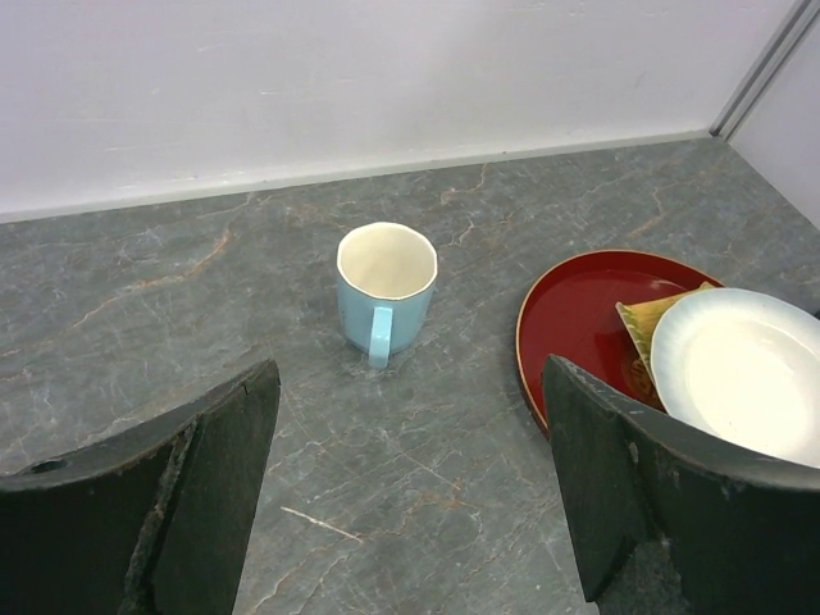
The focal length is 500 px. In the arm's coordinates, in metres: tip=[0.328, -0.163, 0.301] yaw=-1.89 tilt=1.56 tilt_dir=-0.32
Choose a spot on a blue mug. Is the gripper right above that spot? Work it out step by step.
Blue mug: at (386, 259)
Going straight down, the gripper lands at: (372, 575)
Error right in the picture ~ -0.004 m
Error up in the picture ~ 0.237 m
Picture right, in the arm's axes = (cos(yaw), sin(yaw)) = (cos(-1.89), sin(-1.89)) = (-0.314, -0.949)
Picture up, in the arm's axes = (-sin(yaw), cos(yaw)) = (0.949, -0.314)
Move = error right * picture right + error up * picture up = -0.004 * (-0.314, -0.949) + 0.237 * (0.949, -0.314) = (0.226, -0.071) m
Target = tip + move = (0.328, -0.163) + (0.226, -0.071) = (0.554, -0.234) m
Length of the move = sqrt(0.226**2 + (-0.071)**2) = 0.237 m
Lined up (within 0.02 m)? 0.237 >= 0.02, so no
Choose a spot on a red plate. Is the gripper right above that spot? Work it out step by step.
Red plate: at (568, 317)
Going straight down, the gripper lands at: (372, 575)
Error right in the picture ~ 0.194 m
Error up in the picture ~ 0.249 m
Picture right, in the arm's axes = (cos(yaw), sin(yaw)) = (cos(-1.89), sin(-1.89)) = (-0.314, -0.949)
Picture up, in the arm's axes = (-sin(yaw), cos(yaw)) = (0.949, -0.314)
Move = error right * picture right + error up * picture up = 0.194 * (-0.314, -0.949) + 0.249 * (0.949, -0.314) = (0.175, -0.262) m
Target = tip + move = (0.328, -0.163) + (0.175, -0.262) = (0.503, -0.425) m
Length of the move = sqrt(0.175**2 + (-0.262)**2) = 0.315 m
Lined up (within 0.02 m)? 0.315 >= 0.02, so no
